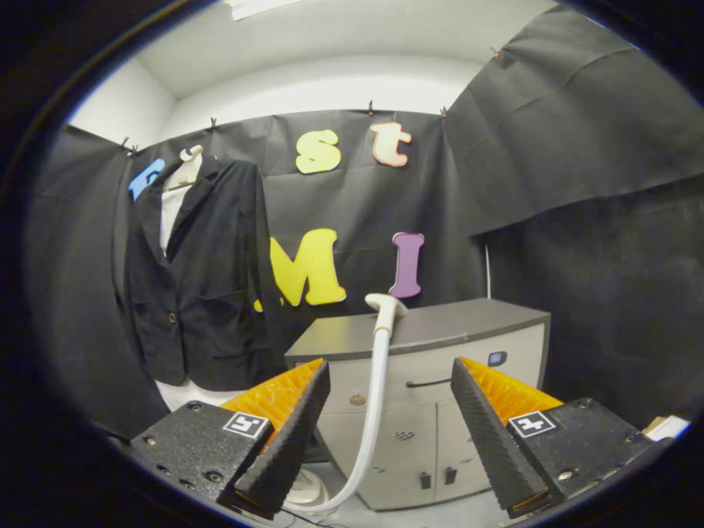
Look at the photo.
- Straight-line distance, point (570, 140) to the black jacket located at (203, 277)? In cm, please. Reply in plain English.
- It's about 94.9 centimetres.
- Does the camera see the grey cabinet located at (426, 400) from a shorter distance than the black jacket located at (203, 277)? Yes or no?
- yes
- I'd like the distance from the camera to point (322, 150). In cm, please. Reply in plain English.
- Around 97.2 centimetres.
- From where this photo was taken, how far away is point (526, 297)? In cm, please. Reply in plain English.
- I'd estimate 69.6 centimetres.
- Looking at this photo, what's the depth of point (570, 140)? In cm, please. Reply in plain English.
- Depth: 35.1 centimetres.
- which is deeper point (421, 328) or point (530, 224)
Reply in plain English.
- The farther one is point (530, 224).
